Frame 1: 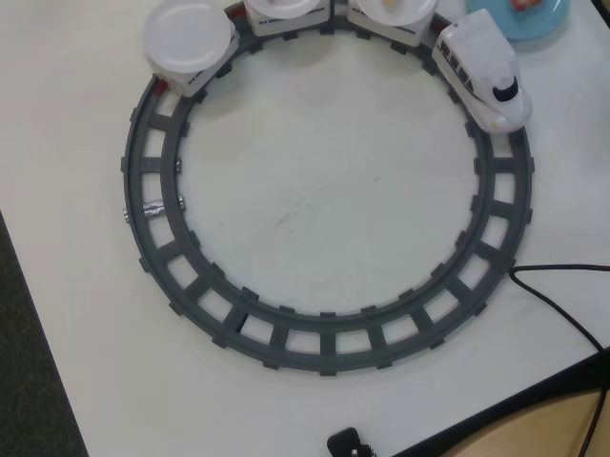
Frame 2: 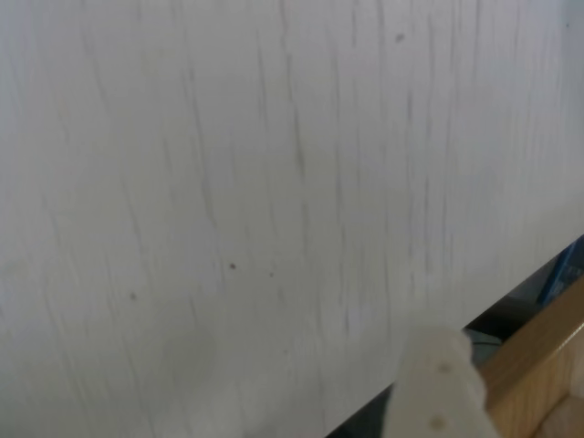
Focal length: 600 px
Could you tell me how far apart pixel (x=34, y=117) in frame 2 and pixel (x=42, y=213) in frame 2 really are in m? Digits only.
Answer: 0.032
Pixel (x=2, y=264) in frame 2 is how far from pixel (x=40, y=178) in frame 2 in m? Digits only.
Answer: 0.031
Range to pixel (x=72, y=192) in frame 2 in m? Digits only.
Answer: 0.194
